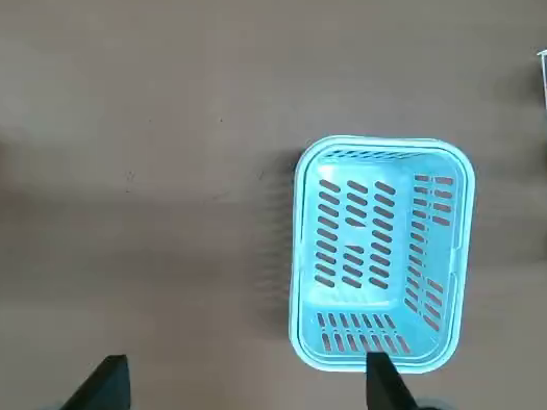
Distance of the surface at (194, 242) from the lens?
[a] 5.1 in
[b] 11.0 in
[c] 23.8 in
[c]

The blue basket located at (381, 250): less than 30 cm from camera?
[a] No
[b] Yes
[a]

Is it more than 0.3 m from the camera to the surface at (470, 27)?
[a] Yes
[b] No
[a]

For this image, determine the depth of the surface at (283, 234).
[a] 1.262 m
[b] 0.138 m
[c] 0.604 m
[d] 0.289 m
[c]

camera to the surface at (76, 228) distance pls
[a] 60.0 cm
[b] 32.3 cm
[a]

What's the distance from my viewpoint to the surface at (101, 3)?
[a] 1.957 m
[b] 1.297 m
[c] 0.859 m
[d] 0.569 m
[d]

